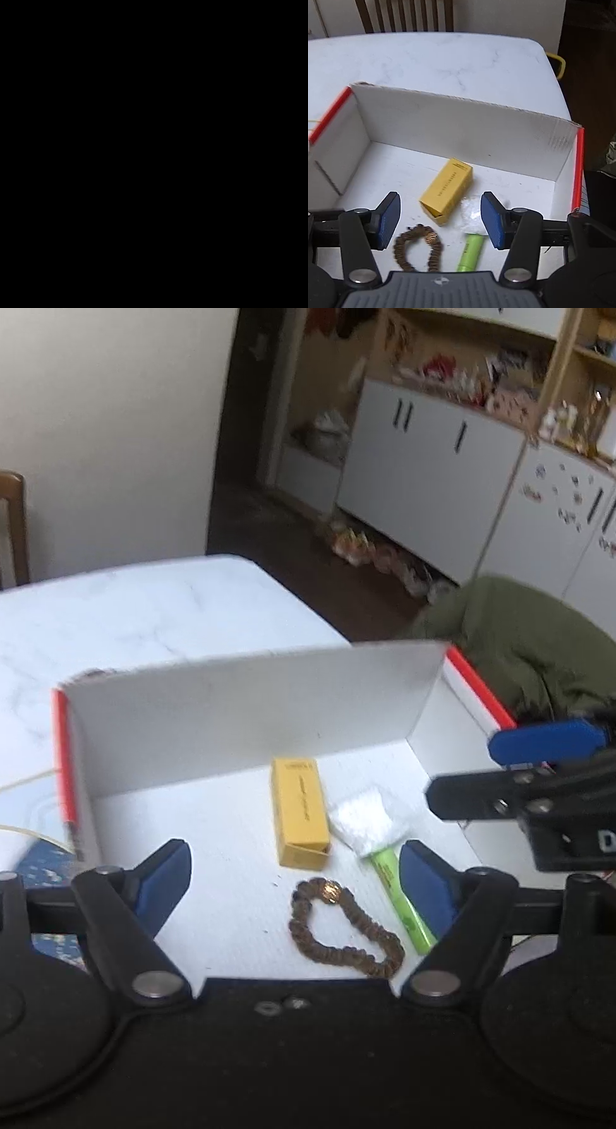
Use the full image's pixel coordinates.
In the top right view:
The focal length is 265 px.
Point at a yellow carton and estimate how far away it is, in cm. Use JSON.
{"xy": [447, 190], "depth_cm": 29.2}
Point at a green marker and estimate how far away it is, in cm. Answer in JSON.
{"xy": [470, 253], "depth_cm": 26.0}
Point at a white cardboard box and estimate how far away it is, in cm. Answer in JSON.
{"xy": [464, 118], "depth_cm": 29.4}
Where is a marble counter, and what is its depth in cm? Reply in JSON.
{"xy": [387, 58], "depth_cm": 53.8}
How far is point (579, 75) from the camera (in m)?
1.59
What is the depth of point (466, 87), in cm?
45.3
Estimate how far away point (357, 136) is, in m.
0.35
